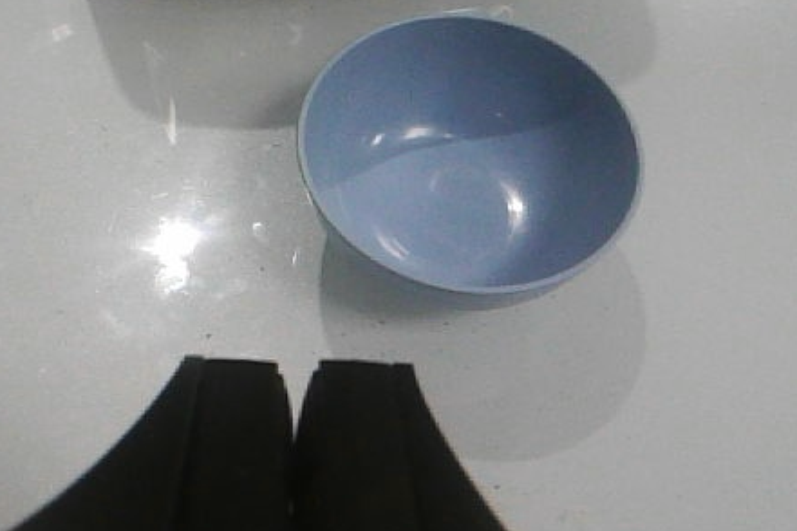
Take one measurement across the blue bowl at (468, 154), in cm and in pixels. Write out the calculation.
True size ≈ 13.1 cm
Opposite edges: (313, 86), (624, 223)
Size in the image = √((624 - 313)² + (223 - 86)²) = 340 px
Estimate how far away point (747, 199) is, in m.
0.41
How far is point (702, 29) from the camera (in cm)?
46.0
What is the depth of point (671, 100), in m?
0.44
